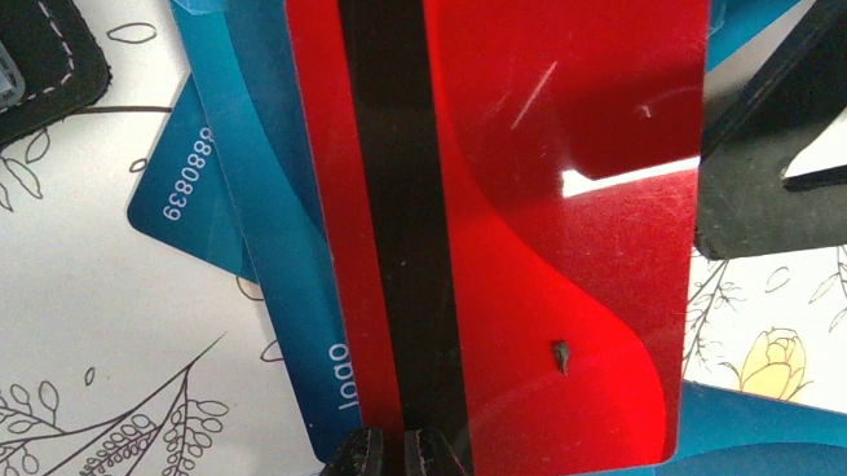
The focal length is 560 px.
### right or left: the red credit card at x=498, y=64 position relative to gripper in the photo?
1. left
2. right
2

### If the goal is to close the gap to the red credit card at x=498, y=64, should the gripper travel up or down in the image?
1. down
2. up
2

